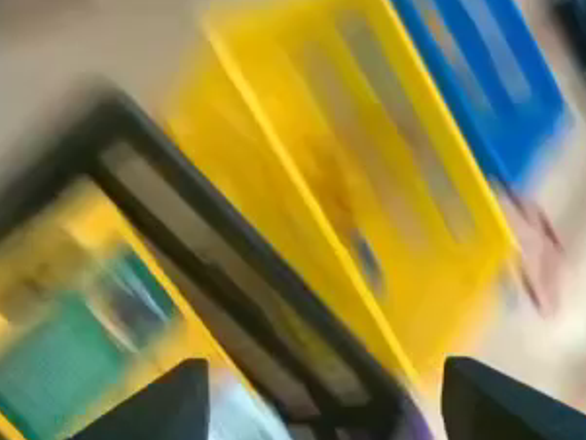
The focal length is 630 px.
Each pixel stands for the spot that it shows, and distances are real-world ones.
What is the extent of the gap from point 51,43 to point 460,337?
191 mm

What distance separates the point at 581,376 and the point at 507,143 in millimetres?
181

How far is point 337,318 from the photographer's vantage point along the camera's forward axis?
0.701 ft

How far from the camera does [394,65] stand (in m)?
0.293

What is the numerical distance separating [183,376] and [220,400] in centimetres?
11.9

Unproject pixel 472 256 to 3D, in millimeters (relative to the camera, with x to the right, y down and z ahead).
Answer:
(86, 18, 305)

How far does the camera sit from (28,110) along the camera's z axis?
0.717ft

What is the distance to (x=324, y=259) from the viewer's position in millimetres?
219

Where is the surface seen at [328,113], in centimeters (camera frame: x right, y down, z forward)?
(1.7, -5.2, 31.6)

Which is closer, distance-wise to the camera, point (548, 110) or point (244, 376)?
point (244, 376)

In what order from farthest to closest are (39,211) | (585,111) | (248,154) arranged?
(585,111), (248,154), (39,211)

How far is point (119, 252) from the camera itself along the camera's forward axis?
19.6 centimetres

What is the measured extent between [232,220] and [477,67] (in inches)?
10.38

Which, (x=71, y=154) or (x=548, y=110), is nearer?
(x=71, y=154)

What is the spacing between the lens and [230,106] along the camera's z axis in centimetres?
21.2

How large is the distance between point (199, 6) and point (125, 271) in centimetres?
14.6

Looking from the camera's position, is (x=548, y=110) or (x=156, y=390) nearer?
(x=156, y=390)

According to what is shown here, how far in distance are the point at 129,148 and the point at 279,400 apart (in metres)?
0.103

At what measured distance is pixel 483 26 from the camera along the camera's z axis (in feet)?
1.284

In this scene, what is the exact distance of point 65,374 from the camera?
173 mm

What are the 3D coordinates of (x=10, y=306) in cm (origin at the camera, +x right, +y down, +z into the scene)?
(-7.7, 2.4, 16.8)

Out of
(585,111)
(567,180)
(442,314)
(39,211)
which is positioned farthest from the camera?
(585,111)

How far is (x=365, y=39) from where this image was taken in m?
0.294
